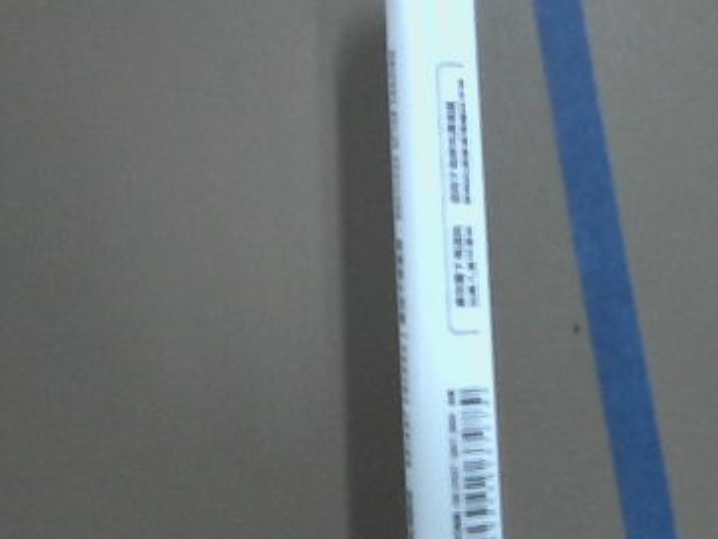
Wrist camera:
Looking at this photo, what's the depth of the spot at pixel [281, 271]?
A. 244 mm B. 161 mm
B
does the spot at pixel [18, 392] exceed 300 mm in distance from the camera
A. No B. Yes
A
In this picture, how far from the camera is the spot at pixel [655, 303]?
A. 276 mm B. 165 mm C. 460 mm
B
I need to know if the spot at pixel [205, 179] is closer than 98 mm to the camera.
A. No B. Yes
A
What's the range from the camera to the spot at pixel [166, 261]?
A. 160 mm B. 85 mm
A
Q: distance between the spot at pixel [18, 392] and the spot at pixel [655, 303]?
A. 111 mm B. 189 mm C. 38 mm D. 65 mm
A
